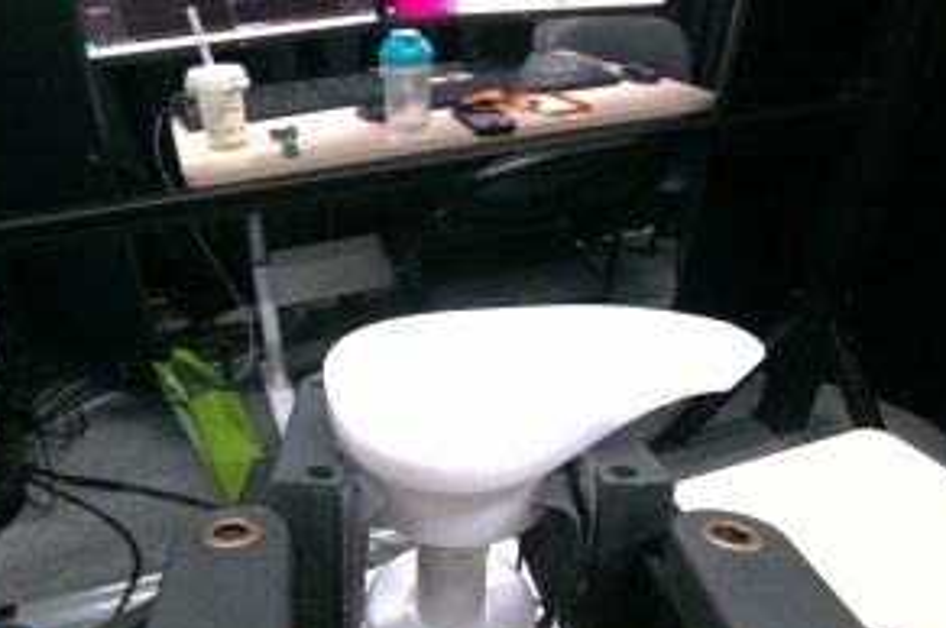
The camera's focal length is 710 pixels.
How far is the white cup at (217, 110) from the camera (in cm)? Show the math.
True span ≈ 13.3 cm
Edge pixels: (217, 66), (217, 150)
Span in pixels = 150 - 66 = 84 px
Depth = focal length × true span / span in pixels = 710 × 13.3 / 84 = 112.4 cm
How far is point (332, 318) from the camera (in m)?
2.131
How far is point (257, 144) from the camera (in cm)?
121.3
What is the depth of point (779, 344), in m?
1.506
